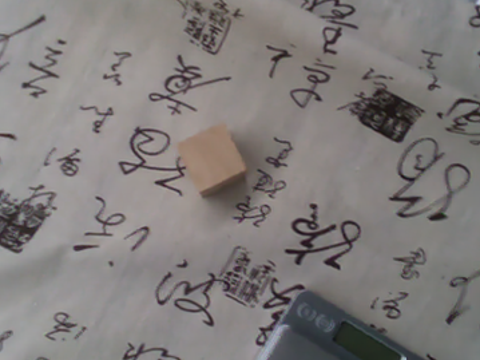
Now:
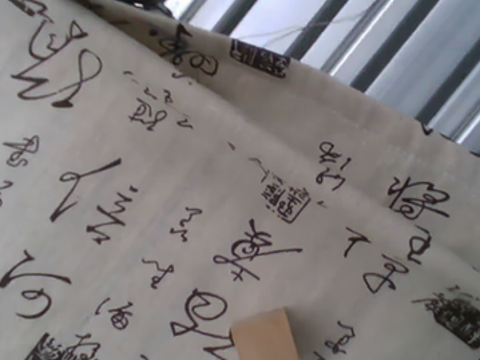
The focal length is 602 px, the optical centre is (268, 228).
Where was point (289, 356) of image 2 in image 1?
[236, 162]
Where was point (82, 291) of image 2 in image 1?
[28, 145]
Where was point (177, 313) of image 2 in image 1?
[123, 153]
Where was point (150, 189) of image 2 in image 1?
[77, 40]
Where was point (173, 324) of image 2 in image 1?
[121, 164]
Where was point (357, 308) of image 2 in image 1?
[290, 123]
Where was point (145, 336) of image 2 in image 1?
[96, 179]
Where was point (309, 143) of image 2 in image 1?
out of view
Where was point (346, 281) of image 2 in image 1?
[276, 100]
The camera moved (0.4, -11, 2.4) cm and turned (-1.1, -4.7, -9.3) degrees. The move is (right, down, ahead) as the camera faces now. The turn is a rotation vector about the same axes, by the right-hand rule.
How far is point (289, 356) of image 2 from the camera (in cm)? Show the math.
Same point in image 1: (236, 162)
Lens distortion: small
Without the rotation = (236, 162) rotated by (1.1, 4.7, 9.3) degrees = (297, 150)
Shift in y = 150 − 356 = -206 px
Pixels from centre = 150 − 228 = -78 px
Depth = (focal length × move down − pixels from centre × move ahead) ÷ shift = (602 × (-11) − (-78) × 2.4) ÷ (-206) = (-6622 − (-187.2)) ÷ (-206) = -6434.8 ÷ (-206) = 31.2 cm
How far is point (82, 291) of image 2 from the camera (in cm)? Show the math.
Same point in image 1: (28, 145)
Lens distortion: small
Without the rotation = (28, 145) rotated by (1.1, 4.7, 9.3) degrees = (100, 103)
Shift in y = 103 − 291 = -188 px
Pixels from centre = 103 − 228 = -125 px
Depth = (focal length × move down − pixels from centre × move ahead) ÷ shift = (602 × (-11) − (-125) × 2.4) ÷ (-188) = (-6622 − (-300)) ÷ (-188) = -6322 ÷ (-188) = 33.6 cm
